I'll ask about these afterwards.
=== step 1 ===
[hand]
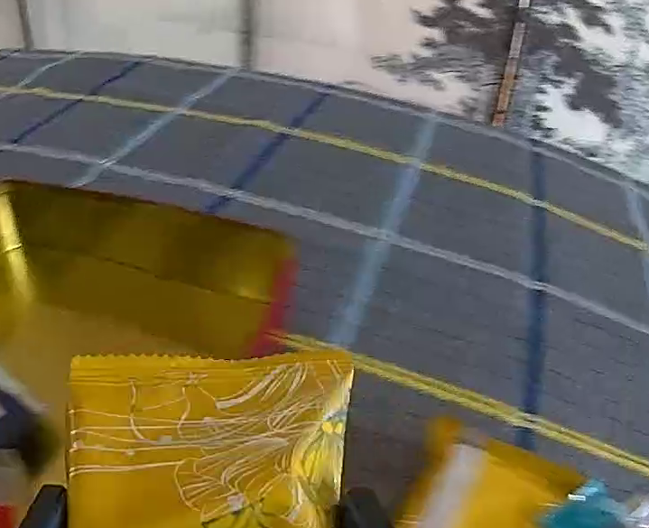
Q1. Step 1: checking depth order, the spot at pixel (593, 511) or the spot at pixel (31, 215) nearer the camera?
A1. the spot at pixel (593, 511)

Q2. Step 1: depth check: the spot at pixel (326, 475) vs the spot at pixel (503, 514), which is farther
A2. the spot at pixel (503, 514)

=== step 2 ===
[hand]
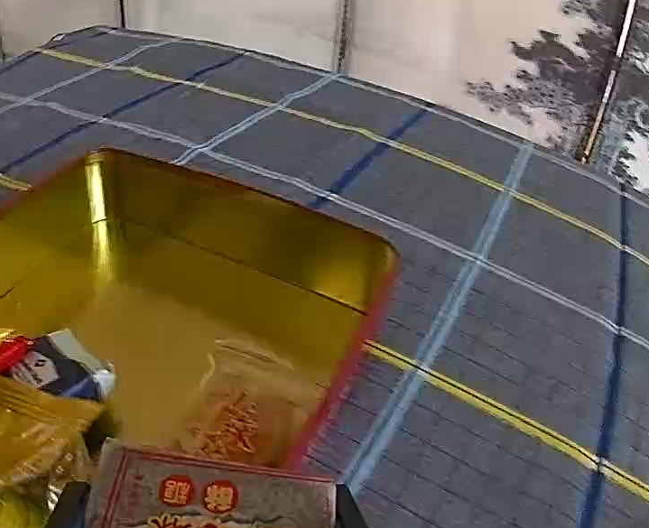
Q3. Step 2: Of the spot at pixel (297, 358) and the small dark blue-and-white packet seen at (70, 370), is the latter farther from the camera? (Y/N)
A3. N

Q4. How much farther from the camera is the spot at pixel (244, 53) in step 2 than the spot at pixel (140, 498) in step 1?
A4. 48.5 centimeters

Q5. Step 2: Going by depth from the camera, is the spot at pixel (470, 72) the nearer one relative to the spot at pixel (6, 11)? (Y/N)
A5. Y

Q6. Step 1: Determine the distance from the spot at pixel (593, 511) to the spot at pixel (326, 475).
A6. about 13.8 centimeters

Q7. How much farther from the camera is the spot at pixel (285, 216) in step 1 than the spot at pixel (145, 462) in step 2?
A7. 24.9 centimeters

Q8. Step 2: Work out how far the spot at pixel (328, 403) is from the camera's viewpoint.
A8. about 17.1 centimeters

